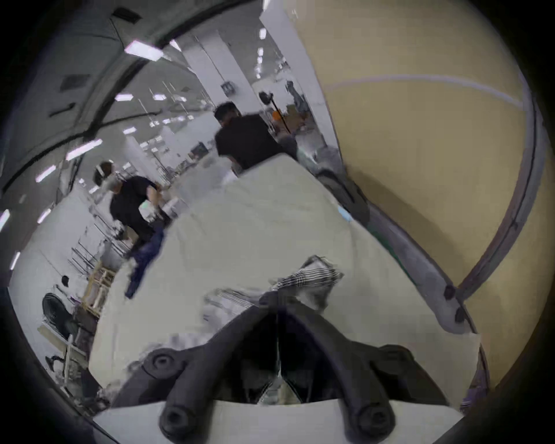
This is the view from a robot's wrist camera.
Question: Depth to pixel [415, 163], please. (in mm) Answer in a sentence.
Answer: Along the camera's viewing axis, pixel [415, 163] is 423 millimetres out.

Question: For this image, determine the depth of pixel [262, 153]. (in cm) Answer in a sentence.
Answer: The camera sees pixel [262, 153] at a depth of 115.8 centimetres.

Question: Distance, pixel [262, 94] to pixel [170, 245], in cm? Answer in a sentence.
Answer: Measured in 3D, the distance from pixel [262, 94] to pixel [170, 245] is 322.1 centimetres.

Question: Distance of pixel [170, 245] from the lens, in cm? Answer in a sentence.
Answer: Pixel [170, 245] appears at a camera distance of 75.8 centimetres.

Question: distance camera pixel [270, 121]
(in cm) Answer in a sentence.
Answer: The distance between the lens and pixel [270, 121] is 369.1 centimetres.

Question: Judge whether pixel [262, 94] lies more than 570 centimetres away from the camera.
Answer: no

